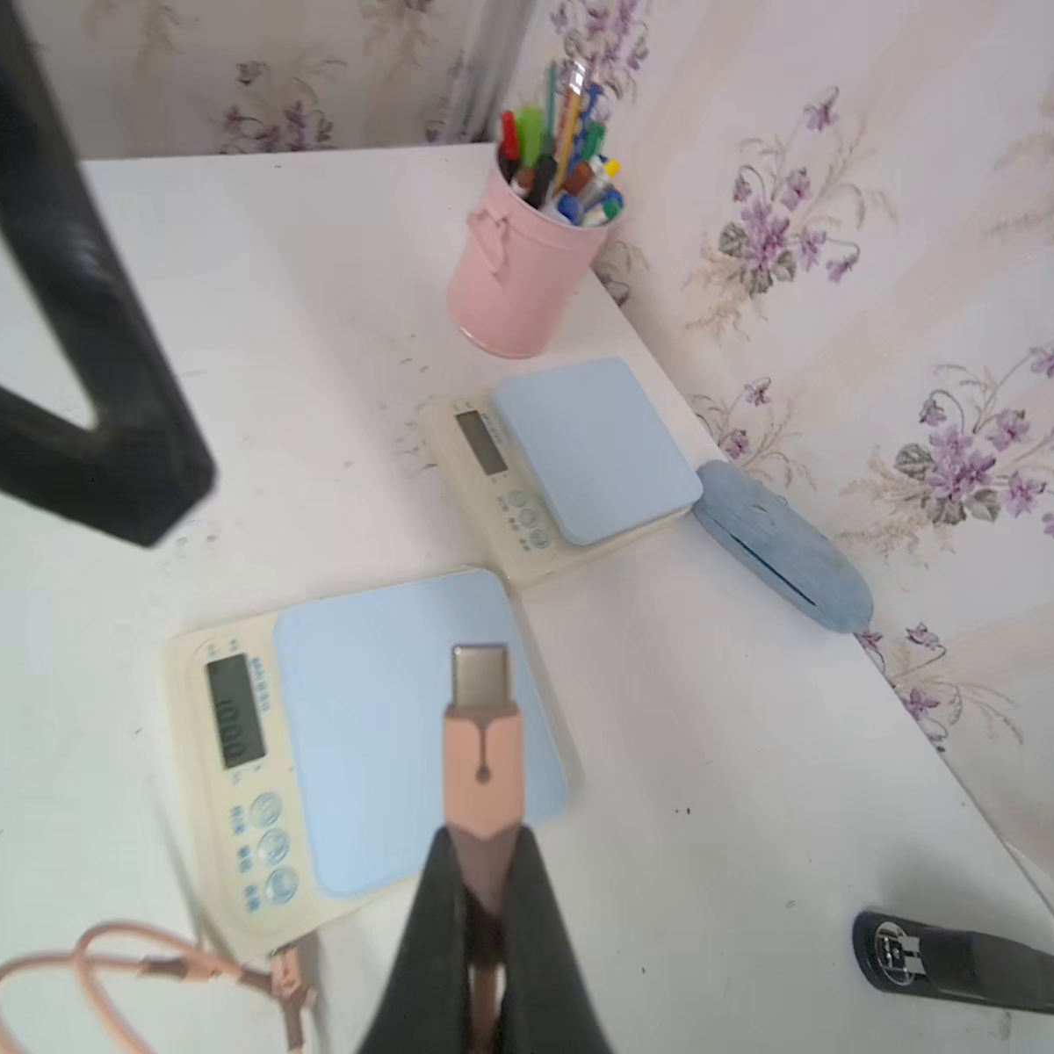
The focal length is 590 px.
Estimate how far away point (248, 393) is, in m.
0.37
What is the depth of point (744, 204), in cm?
46.2
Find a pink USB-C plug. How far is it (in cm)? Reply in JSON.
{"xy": [480, 721], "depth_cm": 7.6}
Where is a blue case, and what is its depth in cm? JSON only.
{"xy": [780, 556], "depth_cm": 42.7}
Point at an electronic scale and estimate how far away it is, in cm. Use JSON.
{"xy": [379, 747], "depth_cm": 27.4}
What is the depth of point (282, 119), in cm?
53.7
